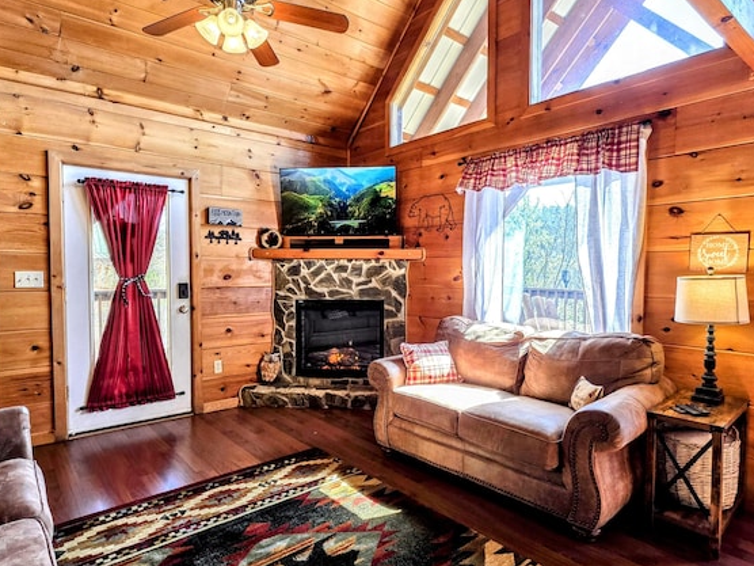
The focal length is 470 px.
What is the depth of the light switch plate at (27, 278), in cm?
340.0
